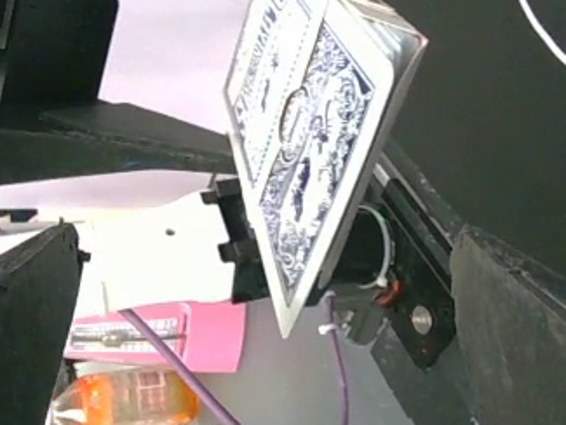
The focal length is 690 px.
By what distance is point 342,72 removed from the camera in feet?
0.463

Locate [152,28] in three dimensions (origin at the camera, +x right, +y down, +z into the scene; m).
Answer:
(-0.136, -0.191, 0.695)

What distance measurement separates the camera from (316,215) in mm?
145

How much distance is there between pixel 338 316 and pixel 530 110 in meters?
0.262

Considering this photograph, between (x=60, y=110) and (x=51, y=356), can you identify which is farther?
(x=60, y=110)

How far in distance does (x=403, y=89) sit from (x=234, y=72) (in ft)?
0.367

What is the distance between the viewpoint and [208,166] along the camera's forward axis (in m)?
0.214

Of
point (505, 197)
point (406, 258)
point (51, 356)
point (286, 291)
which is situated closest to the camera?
point (51, 356)

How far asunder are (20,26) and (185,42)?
0.555m

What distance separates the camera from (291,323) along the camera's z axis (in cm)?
15.0

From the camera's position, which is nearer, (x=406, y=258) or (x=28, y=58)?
(x=28, y=58)

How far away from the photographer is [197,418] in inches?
36.25

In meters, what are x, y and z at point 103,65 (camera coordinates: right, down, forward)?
(-0.056, -0.046, 0.210)

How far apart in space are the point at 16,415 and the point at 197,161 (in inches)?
4.38

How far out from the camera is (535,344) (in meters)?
0.104

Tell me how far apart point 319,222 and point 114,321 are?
1.934ft

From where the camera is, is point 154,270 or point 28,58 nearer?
point 28,58

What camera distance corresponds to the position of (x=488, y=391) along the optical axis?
12.6 cm

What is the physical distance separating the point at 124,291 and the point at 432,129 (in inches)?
9.66

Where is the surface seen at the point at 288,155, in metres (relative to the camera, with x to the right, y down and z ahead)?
(0.001, -0.014, 0.165)

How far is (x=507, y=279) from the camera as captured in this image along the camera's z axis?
115 mm

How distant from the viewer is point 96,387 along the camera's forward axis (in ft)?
2.841

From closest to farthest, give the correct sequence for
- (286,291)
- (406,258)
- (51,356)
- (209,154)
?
(51,356) → (286,291) → (209,154) → (406,258)
